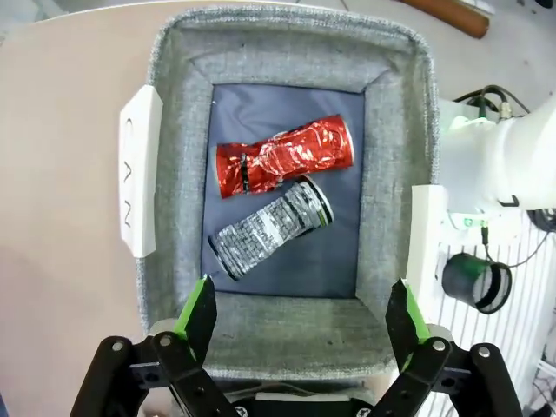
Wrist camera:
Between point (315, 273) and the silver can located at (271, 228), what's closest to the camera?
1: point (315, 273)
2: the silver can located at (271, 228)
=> 2: the silver can located at (271, 228)
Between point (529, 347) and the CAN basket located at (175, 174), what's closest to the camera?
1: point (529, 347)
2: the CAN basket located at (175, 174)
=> 2: the CAN basket located at (175, 174)
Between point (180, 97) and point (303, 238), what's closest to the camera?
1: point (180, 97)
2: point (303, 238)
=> 1: point (180, 97)
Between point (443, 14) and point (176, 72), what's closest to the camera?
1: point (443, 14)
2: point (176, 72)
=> 2: point (176, 72)
